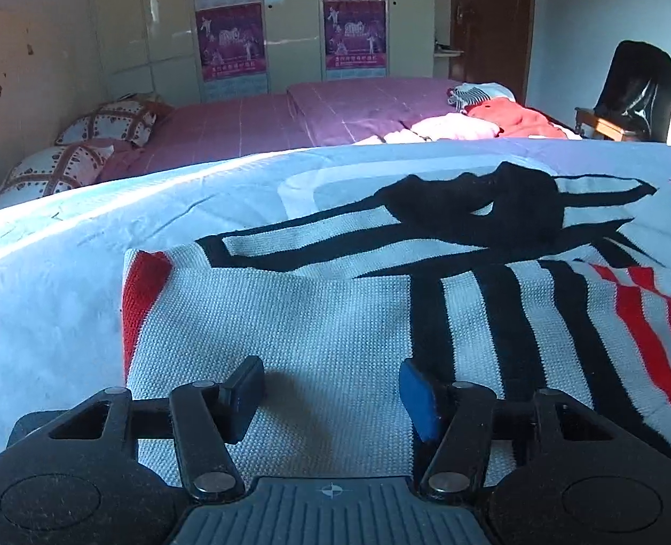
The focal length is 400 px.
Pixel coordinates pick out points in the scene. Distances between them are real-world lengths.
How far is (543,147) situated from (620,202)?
122mm

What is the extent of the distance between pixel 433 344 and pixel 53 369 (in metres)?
0.184

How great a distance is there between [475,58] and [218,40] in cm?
205.1

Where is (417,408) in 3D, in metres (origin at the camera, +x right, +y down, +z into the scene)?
(0.025, 0.041, 0.115)

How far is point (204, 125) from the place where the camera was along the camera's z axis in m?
1.412

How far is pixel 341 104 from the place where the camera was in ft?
4.415

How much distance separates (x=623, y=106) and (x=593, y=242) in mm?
2685

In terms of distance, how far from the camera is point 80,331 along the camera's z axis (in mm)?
182

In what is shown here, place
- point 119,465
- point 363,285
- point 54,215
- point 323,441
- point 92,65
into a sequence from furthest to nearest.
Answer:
point 92,65 > point 54,215 > point 363,285 > point 323,441 > point 119,465

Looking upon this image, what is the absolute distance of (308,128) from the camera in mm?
1231

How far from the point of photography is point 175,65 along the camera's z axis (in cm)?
194.4

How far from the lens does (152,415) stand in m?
0.085

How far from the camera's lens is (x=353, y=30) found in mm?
2094

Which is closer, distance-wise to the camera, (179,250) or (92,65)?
(179,250)

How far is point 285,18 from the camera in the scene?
6.419 ft

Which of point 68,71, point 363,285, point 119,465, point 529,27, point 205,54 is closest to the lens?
point 119,465

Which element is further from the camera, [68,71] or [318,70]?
[318,70]

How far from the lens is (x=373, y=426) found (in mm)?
136

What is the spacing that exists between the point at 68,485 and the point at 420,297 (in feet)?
0.534

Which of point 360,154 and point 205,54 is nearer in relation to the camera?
point 360,154

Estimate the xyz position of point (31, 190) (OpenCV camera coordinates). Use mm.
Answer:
(-697, -190, 705)

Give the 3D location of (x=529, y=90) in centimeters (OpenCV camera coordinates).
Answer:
(177.4, -166.3, 306.1)

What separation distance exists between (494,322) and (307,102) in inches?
57.67
